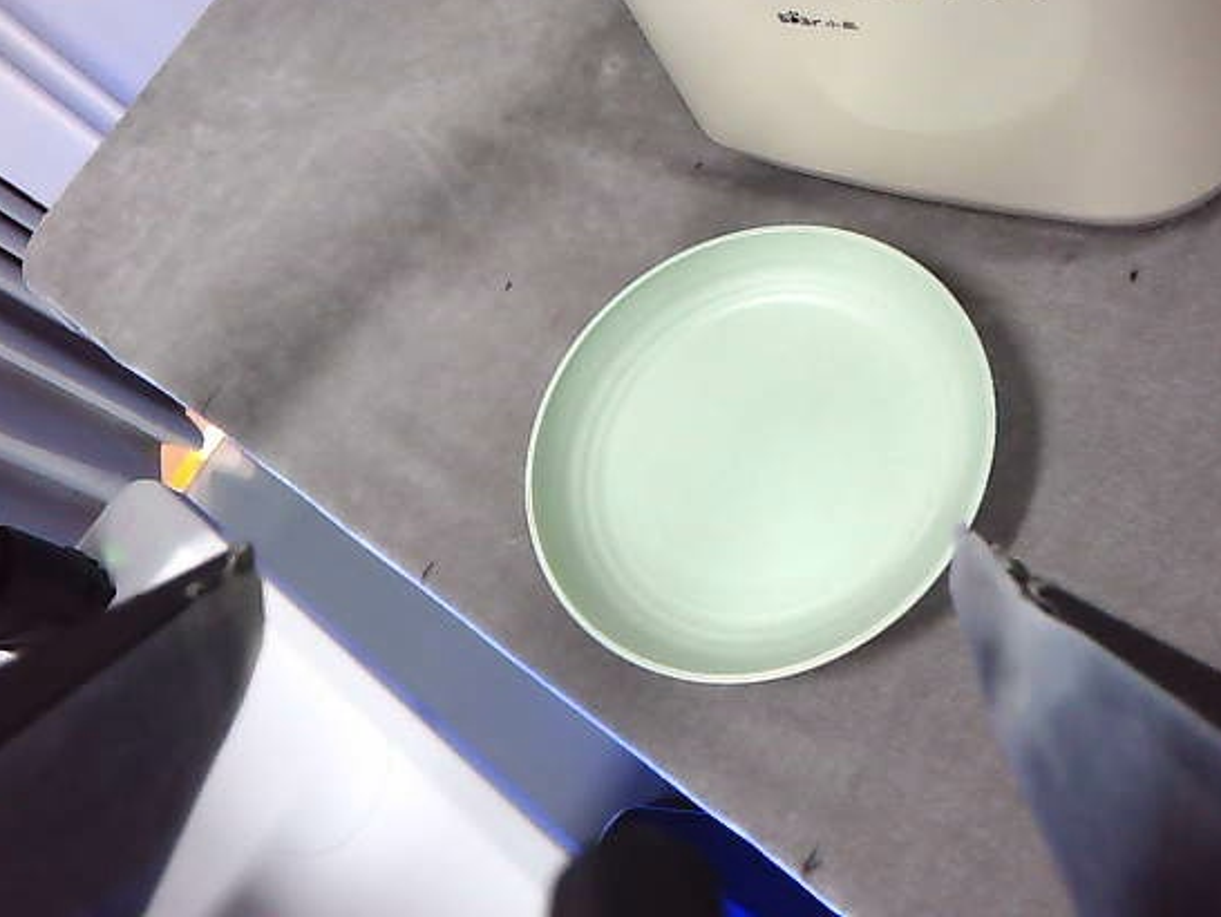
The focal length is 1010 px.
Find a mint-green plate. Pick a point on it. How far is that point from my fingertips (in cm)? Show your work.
Where the fingertips would meet: pixel (618, 571), depth ≈ 13.4 cm
Mint-green plate: pixel (765, 450), depth ≈ 41.7 cm
Forward = object depth − fingertip depth = 41.7 − 13.4 = 28.3 cm
Right of the fingertips ≈ 6.1 cm
Down from the fingertips ≈ 0.5 cm
Distance = √(forward² + right² + down²) = √(28.3² + 6.1² + 0.5²) = 29.0 cm
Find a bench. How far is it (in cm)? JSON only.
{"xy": [403, 182], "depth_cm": 62.2}
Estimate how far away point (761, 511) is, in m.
0.406
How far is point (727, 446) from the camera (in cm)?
42.6
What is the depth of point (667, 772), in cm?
38.3
